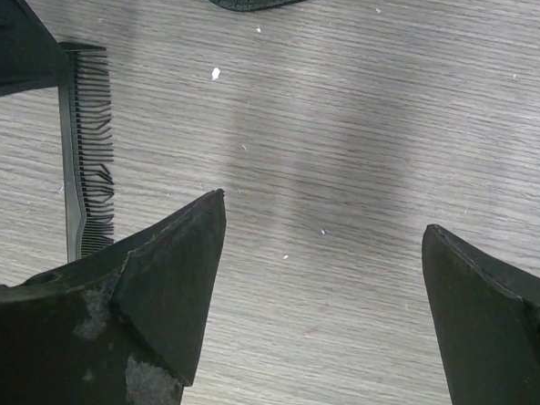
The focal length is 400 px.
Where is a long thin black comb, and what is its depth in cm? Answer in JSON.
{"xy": [85, 89], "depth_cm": 19.4}
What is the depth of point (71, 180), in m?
0.202
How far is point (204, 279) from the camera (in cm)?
12.9
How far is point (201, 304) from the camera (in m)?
0.126
